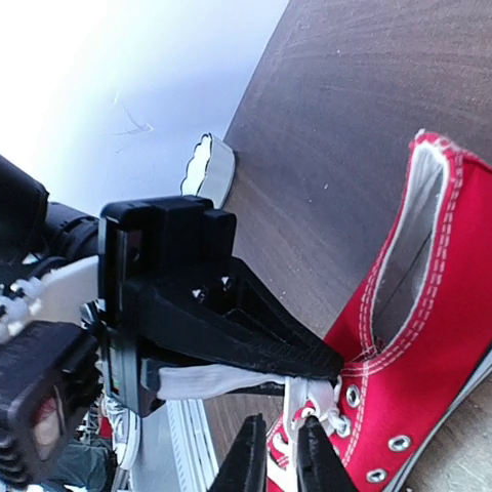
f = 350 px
the shoe at (458, 284) depth value (centimetres)	9.7
required vertical TCP shift to the shoe at (458, 284), wrist frame (centimetres; use signs: + is down)	-3.6
the shoe at (458, 284) horizontal offset from tool tip (centimetres; positive means right)	5.5
